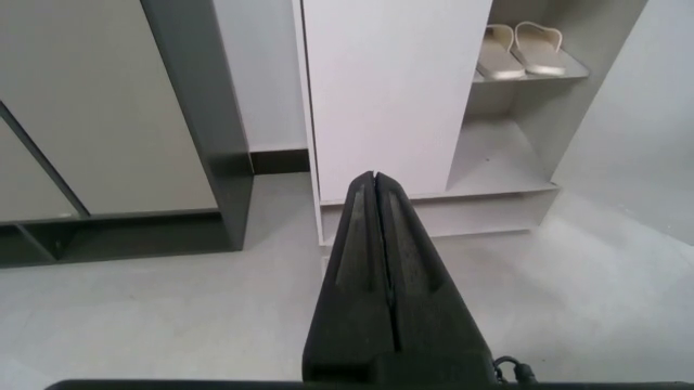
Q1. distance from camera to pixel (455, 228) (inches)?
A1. around 33.6 in

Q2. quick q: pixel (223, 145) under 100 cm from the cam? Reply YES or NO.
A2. YES

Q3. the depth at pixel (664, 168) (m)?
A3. around 0.603 m

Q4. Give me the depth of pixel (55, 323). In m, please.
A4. around 0.729 m

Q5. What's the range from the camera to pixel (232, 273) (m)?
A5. around 0.802 m

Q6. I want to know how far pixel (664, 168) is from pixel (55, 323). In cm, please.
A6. around 117.3 cm

